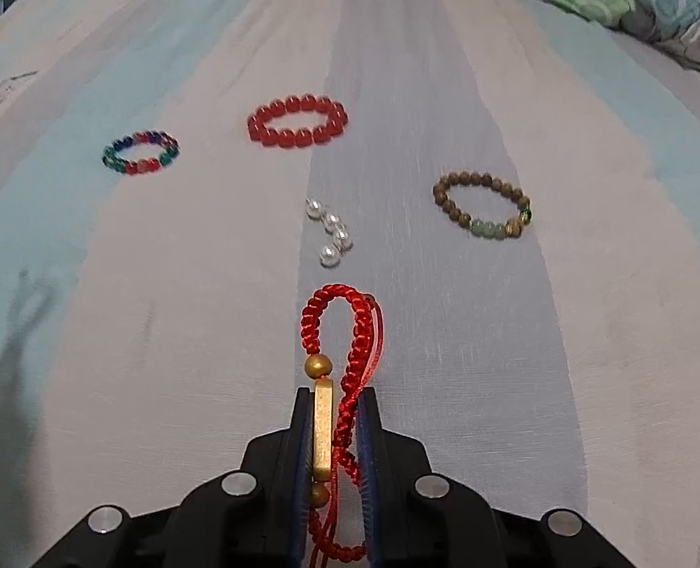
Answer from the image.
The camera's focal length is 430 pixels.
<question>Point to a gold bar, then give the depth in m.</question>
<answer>(325, 429), 0.109 metres</answer>
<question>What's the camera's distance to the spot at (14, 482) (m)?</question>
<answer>It's 0.172 metres away.</answer>
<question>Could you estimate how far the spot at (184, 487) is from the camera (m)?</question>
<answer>Estimated at 0.180 metres.</answer>
